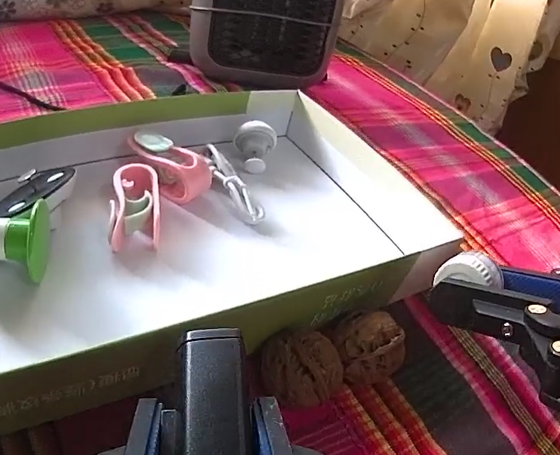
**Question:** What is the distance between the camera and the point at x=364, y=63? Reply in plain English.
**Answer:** Along the camera's viewing axis, the point at x=364, y=63 is 0.530m out.

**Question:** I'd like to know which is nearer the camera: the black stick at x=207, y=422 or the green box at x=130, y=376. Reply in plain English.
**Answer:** Between the black stick at x=207, y=422 and the green box at x=130, y=376, the lens is nearest to the black stick.

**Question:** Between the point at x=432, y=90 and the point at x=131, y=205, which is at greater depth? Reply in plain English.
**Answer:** Of the point at x=432, y=90 and the point at x=131, y=205, the one farther from the camera is the point at x=432, y=90.

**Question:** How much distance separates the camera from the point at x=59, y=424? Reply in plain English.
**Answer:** From the lens, the point at x=59, y=424 is about 0.132m away.

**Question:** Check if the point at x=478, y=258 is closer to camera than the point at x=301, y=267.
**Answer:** Yes.

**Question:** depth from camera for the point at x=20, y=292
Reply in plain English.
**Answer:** Measured from the camera, the point at x=20, y=292 is 0.166m away.

